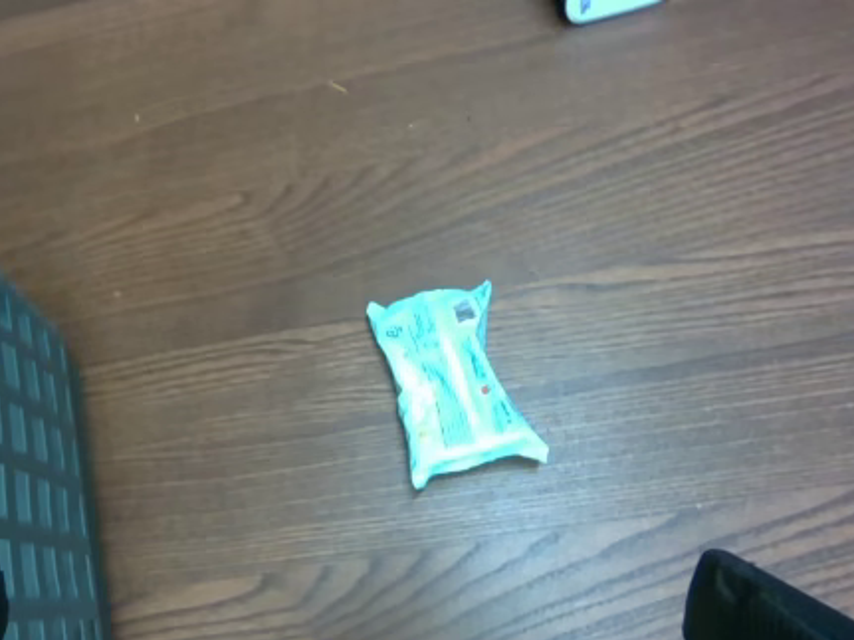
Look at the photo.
Counting only the direction the gripper points, the thin green printed plastic packet at (466, 428) is ahead of the jaw tips by 25.9 cm.
The arm's lateral step to align the jaws with the thin green printed plastic packet at (466, 428) is 7.9 cm to the right.
